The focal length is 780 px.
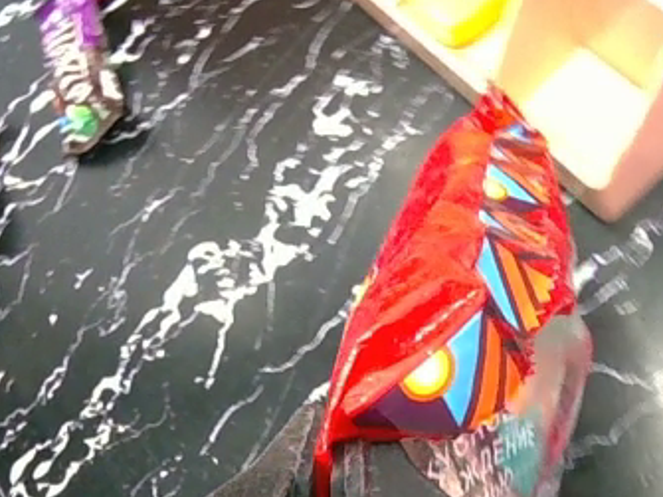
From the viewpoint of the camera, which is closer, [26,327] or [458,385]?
[458,385]

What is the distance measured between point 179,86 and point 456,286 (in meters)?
0.45

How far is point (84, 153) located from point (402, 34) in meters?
0.25

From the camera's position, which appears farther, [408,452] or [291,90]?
[291,90]

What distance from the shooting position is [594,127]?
39.5 centimetres

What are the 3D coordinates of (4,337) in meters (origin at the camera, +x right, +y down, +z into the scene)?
(-0.225, 0.062, 0.546)

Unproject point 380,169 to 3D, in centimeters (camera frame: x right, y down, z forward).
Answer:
(2.9, -4.4, 45.0)

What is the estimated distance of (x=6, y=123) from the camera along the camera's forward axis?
62.0 centimetres

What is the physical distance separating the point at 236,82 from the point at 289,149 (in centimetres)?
7.1

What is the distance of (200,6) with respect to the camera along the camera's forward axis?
563 mm

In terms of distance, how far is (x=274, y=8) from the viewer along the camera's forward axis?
53.0 centimetres

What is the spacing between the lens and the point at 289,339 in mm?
440

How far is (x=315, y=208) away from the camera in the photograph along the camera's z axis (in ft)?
1.51

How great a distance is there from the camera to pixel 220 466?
43.3 centimetres

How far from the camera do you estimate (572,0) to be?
1.231ft

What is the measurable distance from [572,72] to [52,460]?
386mm

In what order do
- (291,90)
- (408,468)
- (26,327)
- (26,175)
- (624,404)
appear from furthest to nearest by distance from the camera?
(26,175) > (26,327) > (291,90) > (624,404) > (408,468)

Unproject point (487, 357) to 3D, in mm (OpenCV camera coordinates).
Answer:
(26, 18, 126)

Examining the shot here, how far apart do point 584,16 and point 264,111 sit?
20.8 cm

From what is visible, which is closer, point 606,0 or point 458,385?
point 458,385

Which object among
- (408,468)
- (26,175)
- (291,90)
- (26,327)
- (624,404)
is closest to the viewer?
(408,468)

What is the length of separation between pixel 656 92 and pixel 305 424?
0.24 metres

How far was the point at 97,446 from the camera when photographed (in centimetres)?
47.8
